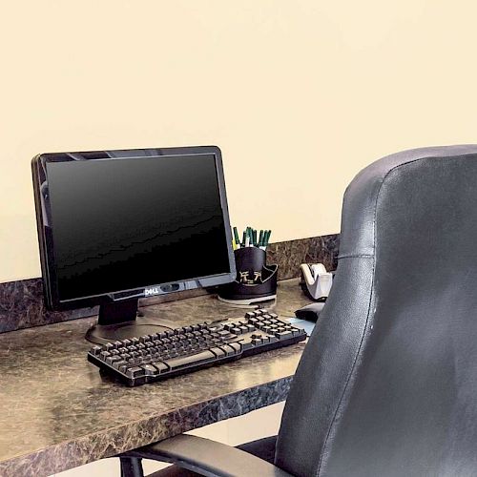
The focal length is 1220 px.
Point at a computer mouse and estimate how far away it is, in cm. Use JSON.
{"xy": [310, 312], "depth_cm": 259.8}
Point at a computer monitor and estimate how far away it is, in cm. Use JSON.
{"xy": [131, 230], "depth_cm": 250.5}
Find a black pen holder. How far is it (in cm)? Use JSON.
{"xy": [251, 279], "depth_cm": 280.5}
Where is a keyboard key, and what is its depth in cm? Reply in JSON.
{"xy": [190, 360], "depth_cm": 226.4}
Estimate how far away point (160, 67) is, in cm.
278.4
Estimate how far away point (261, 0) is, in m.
2.948
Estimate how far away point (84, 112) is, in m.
2.677
